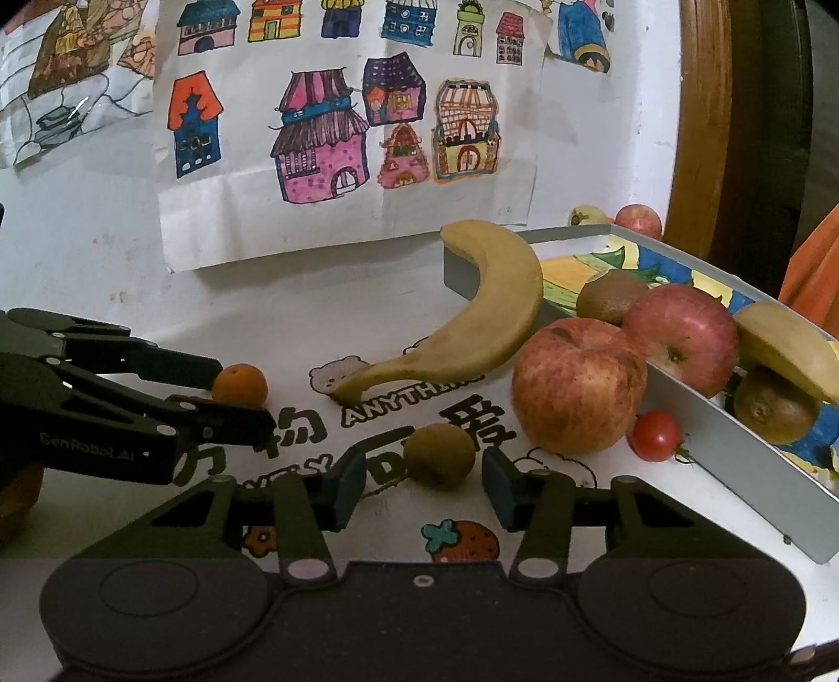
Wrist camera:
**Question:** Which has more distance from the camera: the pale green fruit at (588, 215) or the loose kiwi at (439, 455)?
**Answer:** pale green fruit

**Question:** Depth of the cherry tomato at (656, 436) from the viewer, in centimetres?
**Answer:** 16.2

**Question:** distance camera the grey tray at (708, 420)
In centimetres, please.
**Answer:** 14.6

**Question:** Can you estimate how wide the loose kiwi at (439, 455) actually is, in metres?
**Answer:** 0.029

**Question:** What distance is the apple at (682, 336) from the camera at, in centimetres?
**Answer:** 16.4

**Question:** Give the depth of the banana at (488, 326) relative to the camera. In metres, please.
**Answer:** 0.192

